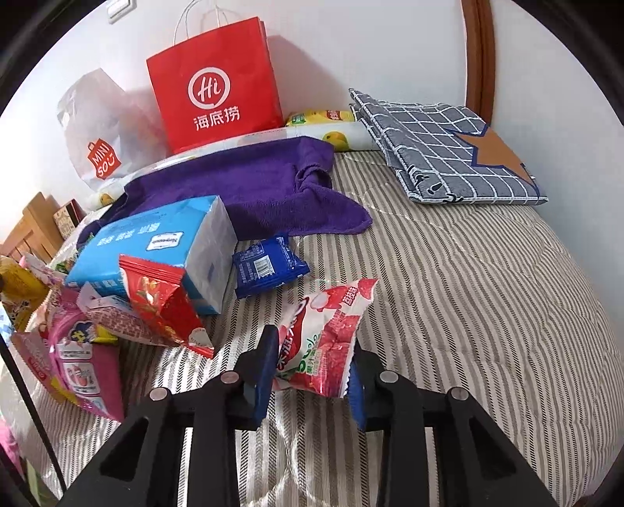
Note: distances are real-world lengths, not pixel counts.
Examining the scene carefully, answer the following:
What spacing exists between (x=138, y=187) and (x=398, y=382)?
0.484 m

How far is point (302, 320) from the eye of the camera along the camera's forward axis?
0.109 meters

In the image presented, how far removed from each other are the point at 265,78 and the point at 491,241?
405 millimetres

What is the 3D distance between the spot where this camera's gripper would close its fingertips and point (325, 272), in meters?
0.067

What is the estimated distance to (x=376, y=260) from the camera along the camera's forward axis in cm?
18.6

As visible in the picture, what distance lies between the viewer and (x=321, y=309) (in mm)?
108

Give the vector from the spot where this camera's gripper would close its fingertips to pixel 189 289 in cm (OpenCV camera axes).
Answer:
(-7.7, -2.4, 0.9)

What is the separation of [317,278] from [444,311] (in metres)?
0.097

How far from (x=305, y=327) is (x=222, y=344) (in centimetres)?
7.4

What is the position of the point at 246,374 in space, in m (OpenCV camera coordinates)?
(-0.023, 0.038, 0.080)

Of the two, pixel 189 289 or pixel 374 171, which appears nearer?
pixel 189 289

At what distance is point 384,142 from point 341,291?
26.1cm

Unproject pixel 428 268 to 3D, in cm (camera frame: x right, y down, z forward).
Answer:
(9.5, -0.1, 17.4)

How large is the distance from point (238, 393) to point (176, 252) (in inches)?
3.83

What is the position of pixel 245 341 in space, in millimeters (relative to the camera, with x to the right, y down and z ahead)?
(-42, 47, 149)

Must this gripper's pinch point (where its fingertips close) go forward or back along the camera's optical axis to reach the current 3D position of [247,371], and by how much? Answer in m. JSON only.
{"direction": "back", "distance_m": 0.048}

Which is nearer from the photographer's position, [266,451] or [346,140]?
[266,451]

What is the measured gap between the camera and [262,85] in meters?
0.313

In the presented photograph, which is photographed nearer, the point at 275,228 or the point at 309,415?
the point at 309,415

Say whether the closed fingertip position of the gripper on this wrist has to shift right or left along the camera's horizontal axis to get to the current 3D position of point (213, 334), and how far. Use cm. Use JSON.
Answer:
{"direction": "left", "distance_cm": 6.7}

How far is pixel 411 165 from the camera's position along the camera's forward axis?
22.9cm

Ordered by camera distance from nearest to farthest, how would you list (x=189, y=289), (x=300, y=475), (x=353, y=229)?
(x=300, y=475) → (x=189, y=289) → (x=353, y=229)

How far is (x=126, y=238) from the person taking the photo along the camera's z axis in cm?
14.9

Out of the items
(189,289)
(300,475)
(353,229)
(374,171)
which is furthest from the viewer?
(374,171)

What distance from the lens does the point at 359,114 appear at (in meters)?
0.395

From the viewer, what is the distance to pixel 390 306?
0.157 m

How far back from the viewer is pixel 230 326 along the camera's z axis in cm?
15.9
